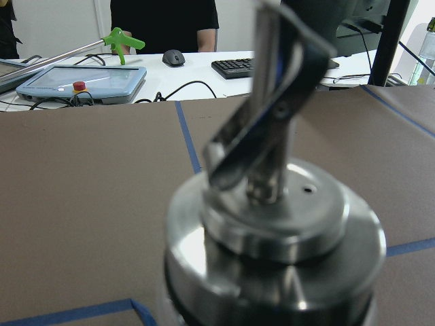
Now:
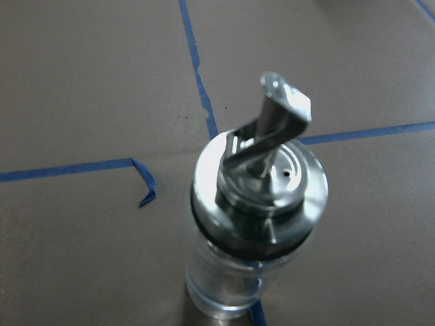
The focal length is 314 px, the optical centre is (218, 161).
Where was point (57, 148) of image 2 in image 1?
[45, 291]
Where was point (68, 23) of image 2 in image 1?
[76, 160]
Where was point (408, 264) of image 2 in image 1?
out of view
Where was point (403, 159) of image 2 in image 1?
out of view
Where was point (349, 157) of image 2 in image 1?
[389, 280]
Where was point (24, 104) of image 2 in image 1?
[17, 242]
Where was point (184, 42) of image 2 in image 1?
[190, 169]
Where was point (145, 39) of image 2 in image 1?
[151, 169]
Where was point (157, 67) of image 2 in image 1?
[162, 195]
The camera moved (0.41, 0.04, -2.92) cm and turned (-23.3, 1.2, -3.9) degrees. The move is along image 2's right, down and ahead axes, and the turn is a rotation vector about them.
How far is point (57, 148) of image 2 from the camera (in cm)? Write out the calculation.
Match in image 1: (45, 291)
Lens distortion: small
Corrected for the turn = (45, 291) rotated by (23.3, -1.2, 3.9) degrees = (45, 146)
Disparity in x = 45 - 57 = -12 px
Pixels from centre = 45 - 218 = -173 px
Depth = (focal length · move right - pixels from centre · move ahead) / disparity = (314 · 0.41 - (-173) · (-2.92)) / (-12) = (128.74 - 505.16) / (-12) = -376.42 / (-12) = 31.4 cm
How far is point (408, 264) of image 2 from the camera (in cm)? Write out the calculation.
Match in image 1: out of view, so can't triangulate
Depth by eye ≈ 27.9 cm
